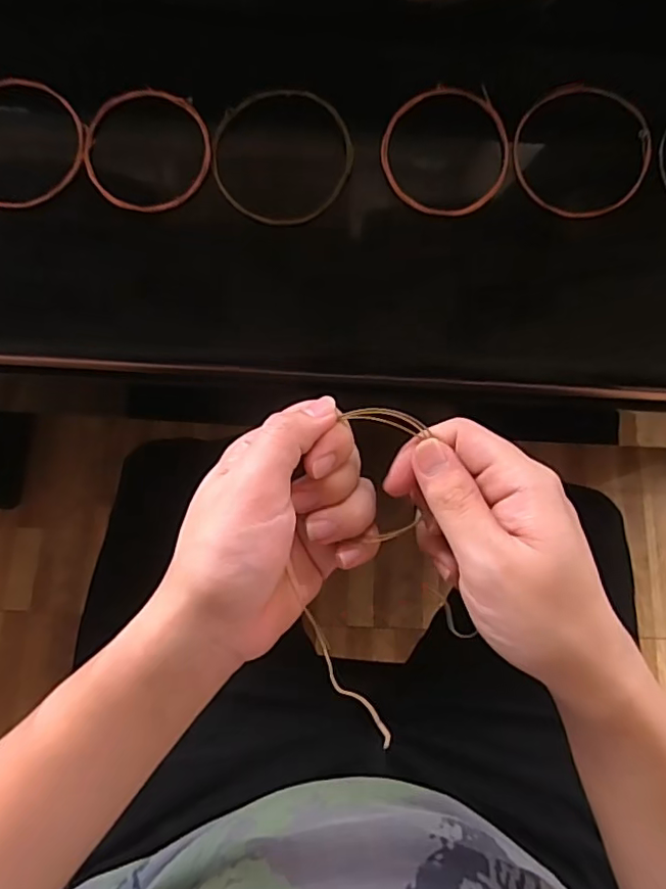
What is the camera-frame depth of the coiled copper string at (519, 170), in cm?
32.1
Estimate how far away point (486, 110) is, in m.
0.314
